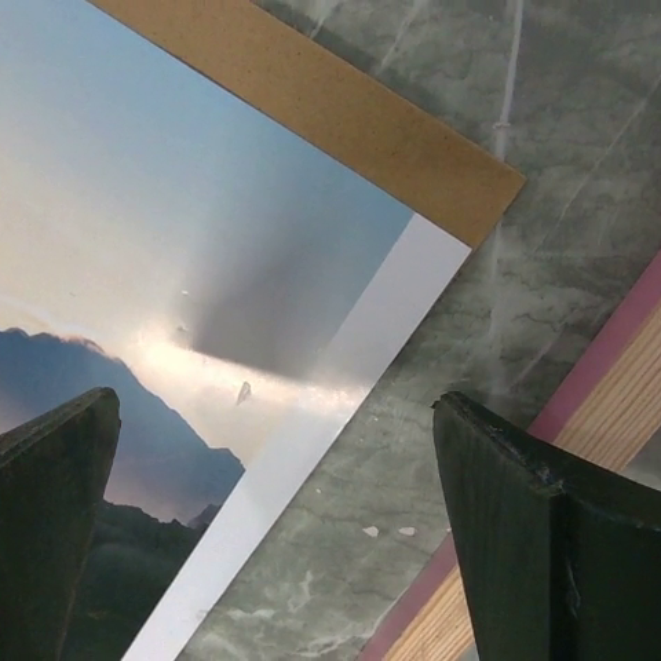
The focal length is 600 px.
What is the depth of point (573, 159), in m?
0.127
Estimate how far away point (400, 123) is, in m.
0.135
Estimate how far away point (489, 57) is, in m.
0.125
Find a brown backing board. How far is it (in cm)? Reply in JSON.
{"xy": [233, 42], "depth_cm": 14.2}
